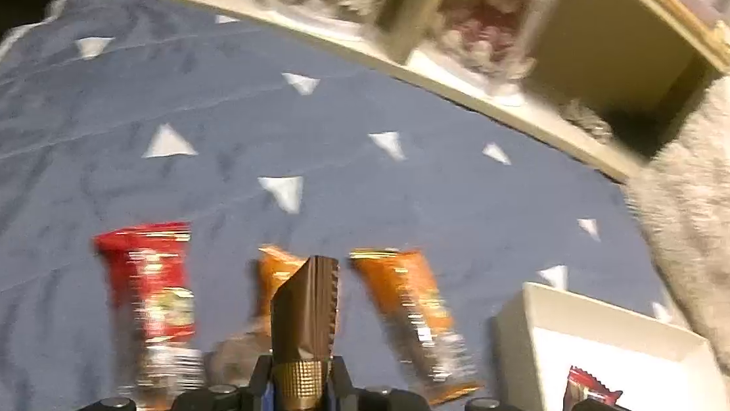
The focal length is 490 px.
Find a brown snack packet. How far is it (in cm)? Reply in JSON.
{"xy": [399, 279], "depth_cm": 36.3}
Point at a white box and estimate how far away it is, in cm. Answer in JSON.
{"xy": [665, 371], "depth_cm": 45.0}
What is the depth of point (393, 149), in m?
0.489
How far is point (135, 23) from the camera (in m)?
0.472
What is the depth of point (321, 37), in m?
0.579
